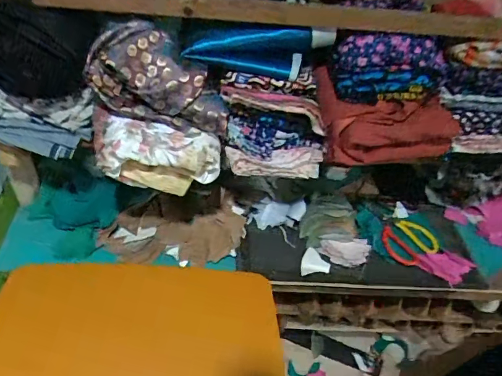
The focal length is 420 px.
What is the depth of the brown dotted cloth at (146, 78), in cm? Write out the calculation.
Opposite edges: (84, 76), (227, 108)
Actual size ≈ 23.2 cm
Apparent size = √((227 - 84)² + (108 - 76)²) = 147 px
Depth = focal length · actual size / apparent size = 420 · 23.2 / 147 = 66.3 cm
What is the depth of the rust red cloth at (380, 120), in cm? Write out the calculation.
Opposite edges: (316, 94), (460, 131)
Actual size ≈ 24.9 cm
Apparent size = √((460 - 316)² + (131 - 94)²) = 149 px
Depth = focal length · actual size / apparent size = 420 · 24.9 / 149 = 70.2 cm
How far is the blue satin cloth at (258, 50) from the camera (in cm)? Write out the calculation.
Opposite edges: (188, 40), (333, 44)
Actual size ≈ 23.3 cm
Apparent size = √((333 - 188)² + (44 - 40)²) = 145 px
Depth = focal length · actual size / apparent size = 420 · 23.3 / 145 = 67.5 cm
